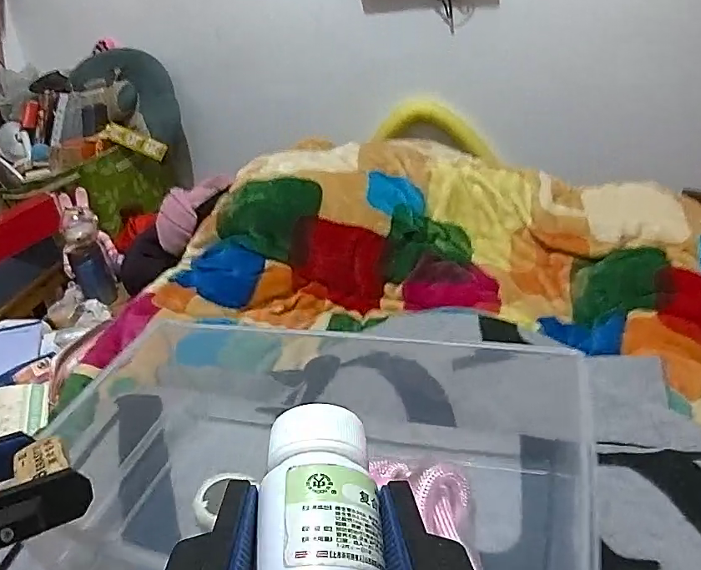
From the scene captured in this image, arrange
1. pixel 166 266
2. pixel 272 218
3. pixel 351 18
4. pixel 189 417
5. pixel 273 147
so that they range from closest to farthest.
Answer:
pixel 189 417 < pixel 272 218 < pixel 166 266 < pixel 351 18 < pixel 273 147

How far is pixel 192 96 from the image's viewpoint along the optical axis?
1.77 metres

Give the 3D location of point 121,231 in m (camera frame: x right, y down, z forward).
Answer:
(-0.604, -0.159, 1.279)

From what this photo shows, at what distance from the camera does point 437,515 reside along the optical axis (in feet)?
0.72

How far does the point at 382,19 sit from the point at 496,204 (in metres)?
1.00

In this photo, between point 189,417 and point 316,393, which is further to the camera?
point 189,417

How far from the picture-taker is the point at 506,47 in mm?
1435

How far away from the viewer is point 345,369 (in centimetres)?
28.7

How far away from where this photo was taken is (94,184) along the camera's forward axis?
1.50 m

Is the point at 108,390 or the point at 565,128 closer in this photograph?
the point at 108,390

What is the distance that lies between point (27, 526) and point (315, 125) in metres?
1.73

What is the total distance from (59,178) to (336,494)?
1.75 m

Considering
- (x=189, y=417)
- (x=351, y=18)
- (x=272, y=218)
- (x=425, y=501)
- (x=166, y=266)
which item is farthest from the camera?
(x=351, y=18)

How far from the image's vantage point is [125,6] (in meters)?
1.62

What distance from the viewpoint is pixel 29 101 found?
66.48 inches

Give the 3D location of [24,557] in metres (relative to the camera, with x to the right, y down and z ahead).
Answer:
(-0.196, 0.157, 0.232)

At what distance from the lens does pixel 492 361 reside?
0.845 feet

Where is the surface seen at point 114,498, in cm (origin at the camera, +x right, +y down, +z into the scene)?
(-14.1, 12.4, 26.5)

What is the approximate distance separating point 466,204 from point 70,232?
88.7cm

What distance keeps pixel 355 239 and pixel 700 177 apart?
1400 mm

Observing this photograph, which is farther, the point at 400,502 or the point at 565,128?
the point at 565,128

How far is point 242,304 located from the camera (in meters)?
0.69

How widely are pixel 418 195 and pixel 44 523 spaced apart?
74.0cm
